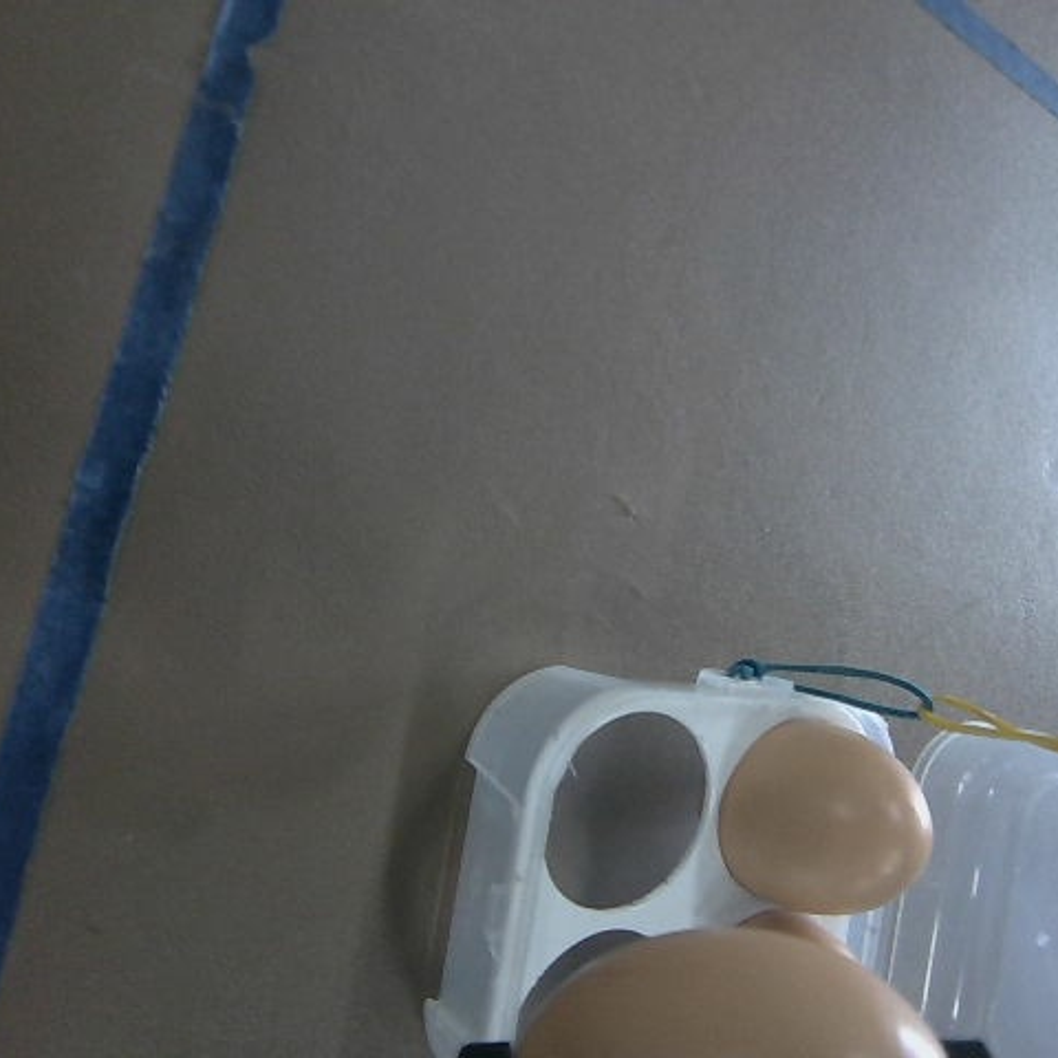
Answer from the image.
The range from the camera to the egg located at 823,816 is 0.222 m.
The width of the egg located at 823,816 is 0.046 m.
